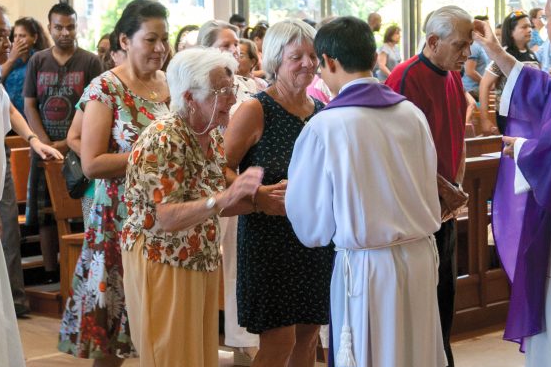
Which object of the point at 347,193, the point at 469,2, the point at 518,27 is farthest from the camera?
the point at 469,2

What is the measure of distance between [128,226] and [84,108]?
789mm

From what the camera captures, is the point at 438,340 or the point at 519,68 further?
the point at 519,68

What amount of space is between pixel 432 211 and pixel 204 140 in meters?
0.77

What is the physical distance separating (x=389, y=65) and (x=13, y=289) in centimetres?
917

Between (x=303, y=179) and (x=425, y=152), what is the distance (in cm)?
39

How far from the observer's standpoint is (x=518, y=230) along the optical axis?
5458 mm

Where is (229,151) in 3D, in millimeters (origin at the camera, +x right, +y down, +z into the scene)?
(-162, -112, 4545)

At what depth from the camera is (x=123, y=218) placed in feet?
15.7

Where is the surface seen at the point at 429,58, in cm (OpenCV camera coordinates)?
(61, -50, 519)

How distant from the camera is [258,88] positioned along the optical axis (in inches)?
256

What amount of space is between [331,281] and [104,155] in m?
1.05

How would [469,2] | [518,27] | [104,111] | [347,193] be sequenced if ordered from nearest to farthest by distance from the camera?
[347,193]
[104,111]
[518,27]
[469,2]

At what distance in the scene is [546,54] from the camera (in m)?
10.0

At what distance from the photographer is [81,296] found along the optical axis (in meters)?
4.87

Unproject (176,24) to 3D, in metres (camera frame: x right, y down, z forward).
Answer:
(-1.46, -2.34, 19.12)

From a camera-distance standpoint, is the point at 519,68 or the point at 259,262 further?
the point at 519,68

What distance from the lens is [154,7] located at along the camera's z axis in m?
4.82

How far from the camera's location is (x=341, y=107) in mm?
3941

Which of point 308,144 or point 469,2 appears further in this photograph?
point 469,2

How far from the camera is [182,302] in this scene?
4129mm

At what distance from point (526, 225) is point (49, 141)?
3.72 meters

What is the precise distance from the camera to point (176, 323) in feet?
13.5
